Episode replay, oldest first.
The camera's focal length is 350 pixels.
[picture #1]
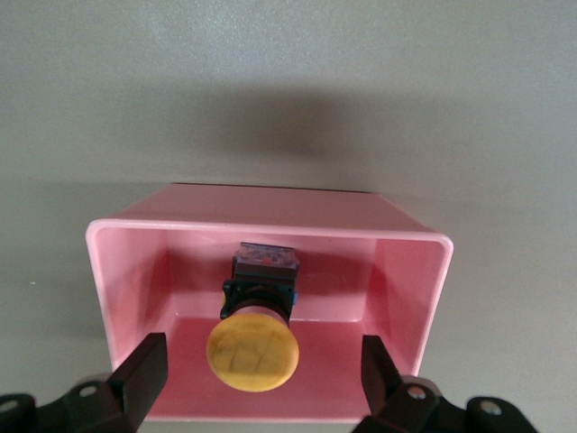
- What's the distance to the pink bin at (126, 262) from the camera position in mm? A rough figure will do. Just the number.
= 158
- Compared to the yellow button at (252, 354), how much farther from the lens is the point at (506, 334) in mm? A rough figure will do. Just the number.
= 109
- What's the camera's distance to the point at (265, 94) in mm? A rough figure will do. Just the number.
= 181
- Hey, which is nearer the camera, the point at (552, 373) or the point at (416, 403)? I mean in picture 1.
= point at (416, 403)
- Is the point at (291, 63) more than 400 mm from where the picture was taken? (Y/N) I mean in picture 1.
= N
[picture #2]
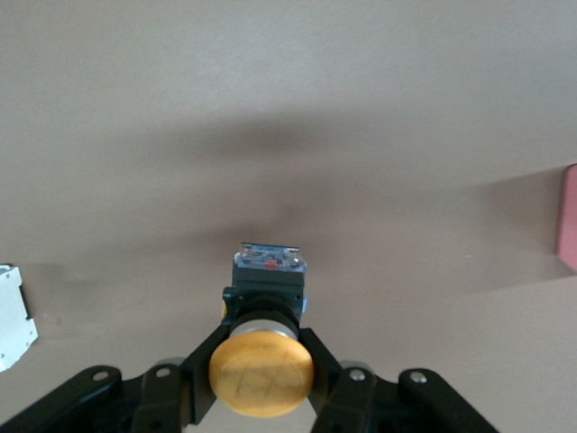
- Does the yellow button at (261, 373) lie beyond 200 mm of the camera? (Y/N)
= N
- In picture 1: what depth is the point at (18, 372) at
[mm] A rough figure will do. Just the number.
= 245
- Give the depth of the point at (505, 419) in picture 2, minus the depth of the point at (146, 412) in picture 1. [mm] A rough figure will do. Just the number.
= 266
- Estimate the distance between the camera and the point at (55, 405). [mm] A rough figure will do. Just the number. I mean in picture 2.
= 96
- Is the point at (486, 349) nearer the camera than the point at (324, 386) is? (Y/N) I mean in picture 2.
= N
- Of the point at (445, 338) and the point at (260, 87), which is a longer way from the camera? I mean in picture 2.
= point at (445, 338)
